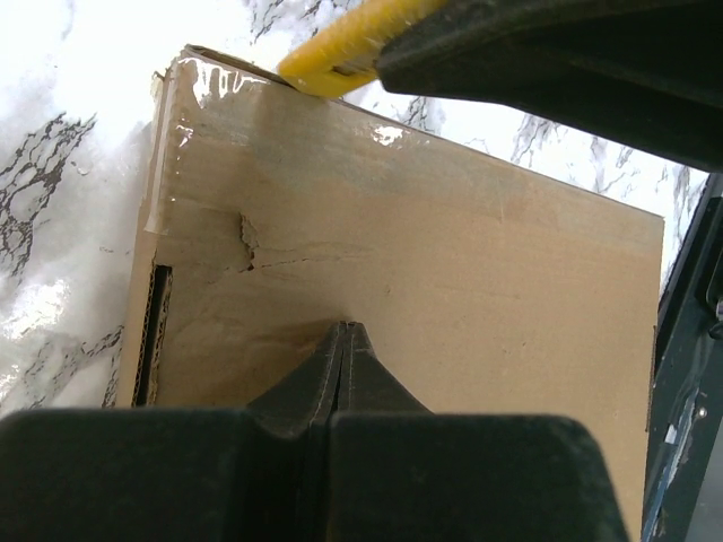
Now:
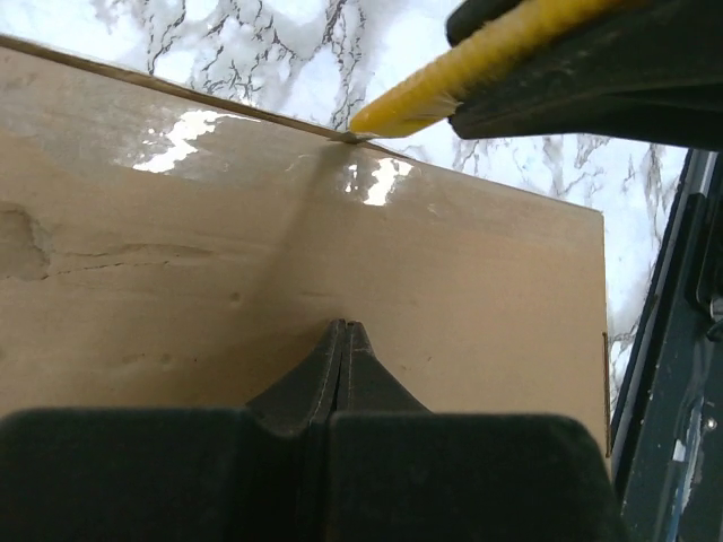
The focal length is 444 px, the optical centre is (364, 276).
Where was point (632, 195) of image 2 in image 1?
[662, 197]
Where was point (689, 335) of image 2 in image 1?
[693, 331]
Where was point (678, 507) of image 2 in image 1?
[664, 483]
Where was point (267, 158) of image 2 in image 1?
[387, 158]
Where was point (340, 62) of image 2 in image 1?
hidden
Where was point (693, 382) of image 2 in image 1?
[691, 374]
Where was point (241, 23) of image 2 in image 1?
[335, 5]
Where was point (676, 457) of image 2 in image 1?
[667, 440]
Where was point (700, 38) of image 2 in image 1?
moved
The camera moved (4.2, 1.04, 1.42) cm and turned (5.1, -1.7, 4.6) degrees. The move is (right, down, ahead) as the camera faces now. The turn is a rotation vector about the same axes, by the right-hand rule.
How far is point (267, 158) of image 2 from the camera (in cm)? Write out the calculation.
Match in image 1: (387, 158)
Lens distortion: small
Without the rotation = (387, 158) rotated by (-5.1, 1.7, -4.6) degrees = (392, 197)
Parallax in x = 392 − 267 = 125 px
Pixels from centre = 392 − 364 = 28 px
Depth = (focal length × move right − pixels from centre × move ahead) ÷ parallax = (444 × 4.2 − 28 × 1.42) ÷ 125 = (1864.8 − 39.76) ÷ 125 = 1825.04 ÷ 125 = 14.6 cm
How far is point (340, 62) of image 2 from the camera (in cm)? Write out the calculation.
Match in image 1: hidden, so can't triangulate
Depth ≈ 23.5 cm
